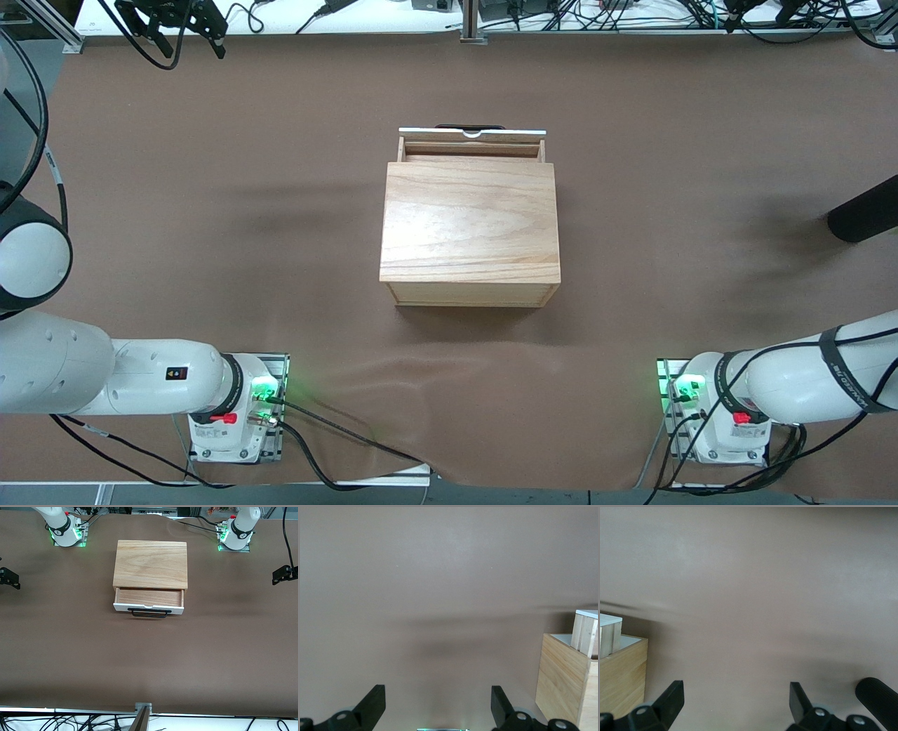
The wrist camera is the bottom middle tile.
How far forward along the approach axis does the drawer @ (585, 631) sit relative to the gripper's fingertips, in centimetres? 26.7 cm ahead.
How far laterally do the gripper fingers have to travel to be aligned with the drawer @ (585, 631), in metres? About 0.333 m right, I think.
